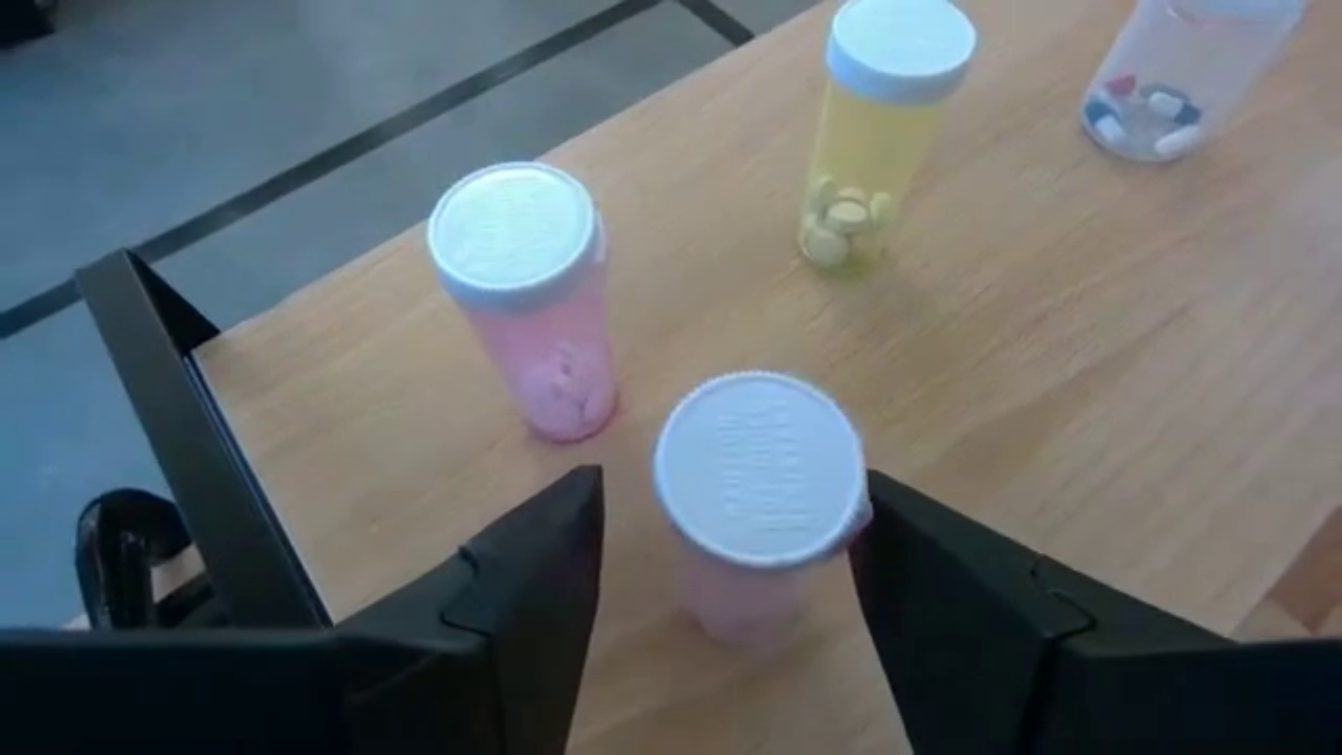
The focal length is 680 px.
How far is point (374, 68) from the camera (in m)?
1.713
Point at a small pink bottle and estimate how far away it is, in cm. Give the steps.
Pixel: (514, 221)
Opposite edges: (476, 332), (604, 268)
Apparent size = sqrt((604 - 476)**2 + (332 - 268)**2) = 143 px
Actual size ~ 2.3 cm
Depth = focal length * actual size / apparent size = 680 * 2.3 / 143 = 10.9 cm
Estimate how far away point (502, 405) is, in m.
0.154
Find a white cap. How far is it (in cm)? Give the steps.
Pixel: (758, 458)
Opposite edges: (655, 470), (864, 470)
Apparent size = 864 - 655 = 209 px
Actual size ~ 2.6 cm
Depth = focal length * actual size / apparent size = 680 * 2.6 / 209 = 8.5 cm
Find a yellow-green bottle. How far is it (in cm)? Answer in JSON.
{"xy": [902, 40], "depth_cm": 12.2}
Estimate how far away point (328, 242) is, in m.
1.438
